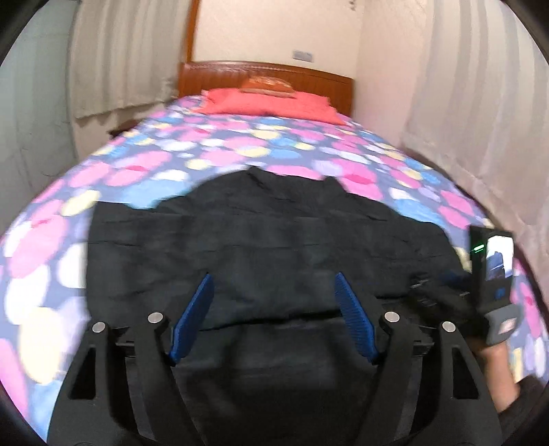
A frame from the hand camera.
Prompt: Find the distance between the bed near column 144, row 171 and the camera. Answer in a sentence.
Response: Along the camera's viewing axis, the bed near column 144, row 171 is 44.7 centimetres out.

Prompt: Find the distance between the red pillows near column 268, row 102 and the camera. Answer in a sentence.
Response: Along the camera's viewing axis, the red pillows near column 268, row 102 is 115.0 centimetres out.

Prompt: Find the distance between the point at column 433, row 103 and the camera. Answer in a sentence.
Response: Along the camera's viewing axis, the point at column 433, row 103 is 64.1 centimetres out.

